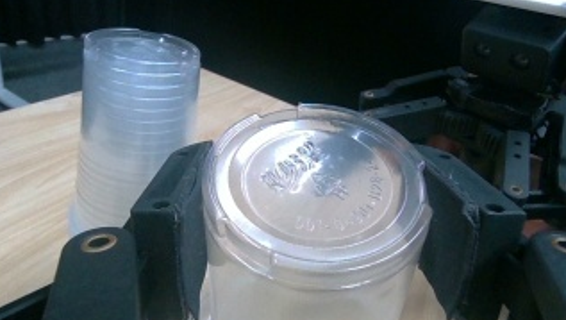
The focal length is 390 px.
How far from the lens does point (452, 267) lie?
0.259ft

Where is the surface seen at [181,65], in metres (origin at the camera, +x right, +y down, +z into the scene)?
(-0.045, -0.042, 0.169)

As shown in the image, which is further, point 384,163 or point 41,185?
point 41,185

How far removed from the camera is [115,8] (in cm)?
241.1

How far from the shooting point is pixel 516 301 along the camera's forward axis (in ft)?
0.231

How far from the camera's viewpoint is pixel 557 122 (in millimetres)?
201

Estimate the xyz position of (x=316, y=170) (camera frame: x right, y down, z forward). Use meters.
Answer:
(0.008, 0.003, 0.093)

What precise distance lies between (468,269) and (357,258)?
0.021m

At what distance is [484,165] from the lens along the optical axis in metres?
0.210

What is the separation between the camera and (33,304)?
63mm

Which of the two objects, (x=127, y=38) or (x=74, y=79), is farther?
(x=74, y=79)

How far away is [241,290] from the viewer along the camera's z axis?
84mm

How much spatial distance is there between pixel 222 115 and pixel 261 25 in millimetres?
638

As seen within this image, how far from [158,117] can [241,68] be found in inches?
40.59

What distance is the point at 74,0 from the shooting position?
215.8 cm

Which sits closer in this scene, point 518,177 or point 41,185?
point 518,177

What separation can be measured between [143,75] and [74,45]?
243.9cm
